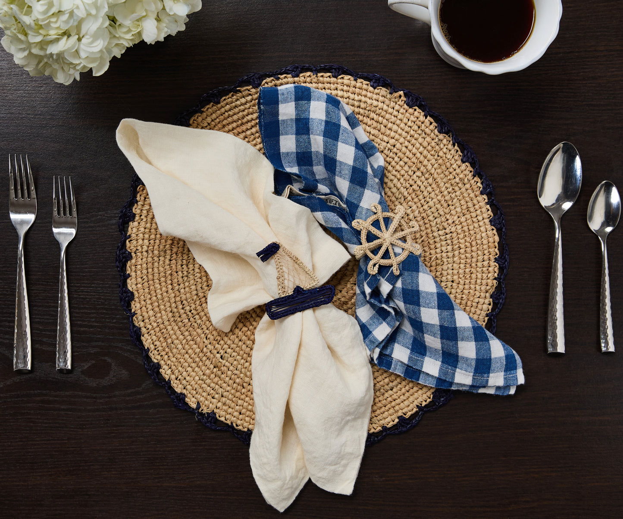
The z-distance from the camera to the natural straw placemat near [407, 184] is 59 centimeters.
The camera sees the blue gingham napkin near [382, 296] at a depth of 58 centimeters.
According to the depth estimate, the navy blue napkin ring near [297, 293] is 56 centimeters from the camera.
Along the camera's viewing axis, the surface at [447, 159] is 59 centimeters out.
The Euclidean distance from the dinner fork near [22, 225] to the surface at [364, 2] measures 40 centimeters.
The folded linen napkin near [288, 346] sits 56 centimeters from the camera.
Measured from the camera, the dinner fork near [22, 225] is 60 centimeters away.
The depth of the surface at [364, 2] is 60 centimeters.
